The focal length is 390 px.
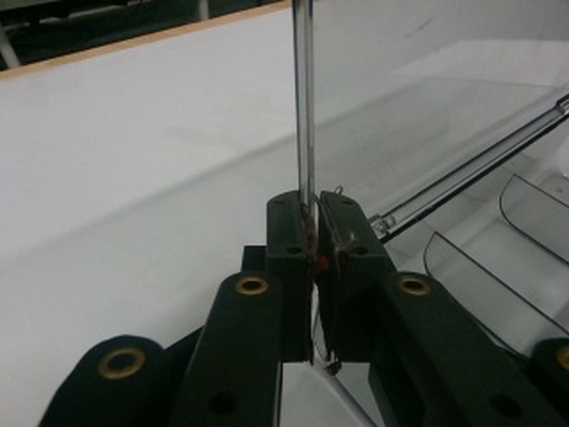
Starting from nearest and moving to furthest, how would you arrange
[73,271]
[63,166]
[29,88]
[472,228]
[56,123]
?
1. [73,271]
2. [472,228]
3. [63,166]
4. [56,123]
5. [29,88]

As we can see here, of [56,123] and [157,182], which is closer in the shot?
[157,182]

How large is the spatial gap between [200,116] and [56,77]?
0.371ft

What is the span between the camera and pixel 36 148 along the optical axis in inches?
8.33

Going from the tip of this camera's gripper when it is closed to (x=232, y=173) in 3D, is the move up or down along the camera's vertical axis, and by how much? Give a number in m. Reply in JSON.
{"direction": "up", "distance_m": 0.023}

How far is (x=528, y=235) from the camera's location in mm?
184

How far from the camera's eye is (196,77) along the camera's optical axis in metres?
0.273

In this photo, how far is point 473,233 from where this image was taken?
181mm

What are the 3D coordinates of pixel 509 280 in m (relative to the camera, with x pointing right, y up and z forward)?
(0.096, -0.029, 0.167)

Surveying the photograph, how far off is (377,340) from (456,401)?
0.030 metres

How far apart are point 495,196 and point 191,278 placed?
0.471 ft

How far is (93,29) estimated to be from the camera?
1.704m

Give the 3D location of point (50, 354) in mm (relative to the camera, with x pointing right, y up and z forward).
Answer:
(-85, -51, 137)

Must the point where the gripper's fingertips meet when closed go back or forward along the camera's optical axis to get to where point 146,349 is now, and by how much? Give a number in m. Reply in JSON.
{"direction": "back", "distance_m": 0.053}

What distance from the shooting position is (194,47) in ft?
0.994

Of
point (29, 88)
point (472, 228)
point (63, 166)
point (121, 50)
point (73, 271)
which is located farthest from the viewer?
point (121, 50)

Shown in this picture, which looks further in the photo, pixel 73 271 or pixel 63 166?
pixel 63 166

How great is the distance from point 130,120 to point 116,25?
1.843m

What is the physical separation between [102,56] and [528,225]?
0.986ft

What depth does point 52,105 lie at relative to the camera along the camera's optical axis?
0.240 meters

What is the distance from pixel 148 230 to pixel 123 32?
1848 millimetres

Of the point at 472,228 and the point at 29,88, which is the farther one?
the point at 29,88

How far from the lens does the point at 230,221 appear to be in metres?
0.184

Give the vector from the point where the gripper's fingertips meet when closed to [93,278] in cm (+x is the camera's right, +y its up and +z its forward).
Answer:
(-8.7, -2.5, 4.7)

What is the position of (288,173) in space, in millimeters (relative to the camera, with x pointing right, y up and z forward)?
(2, 22, 209)

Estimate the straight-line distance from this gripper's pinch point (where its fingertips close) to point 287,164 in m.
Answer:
0.106

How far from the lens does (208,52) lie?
0.978 ft
